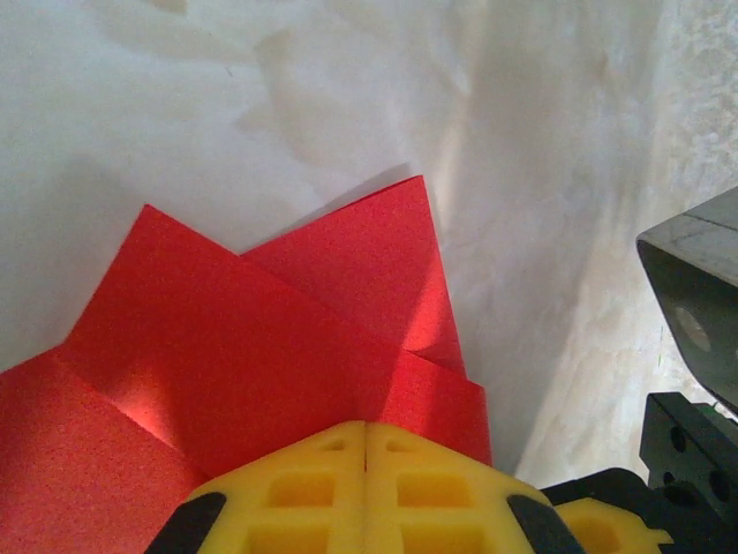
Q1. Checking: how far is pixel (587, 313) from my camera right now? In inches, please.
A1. 6.6

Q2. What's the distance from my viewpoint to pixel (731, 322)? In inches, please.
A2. 3.1

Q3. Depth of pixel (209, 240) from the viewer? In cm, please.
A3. 7.0

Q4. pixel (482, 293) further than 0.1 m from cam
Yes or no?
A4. Yes.

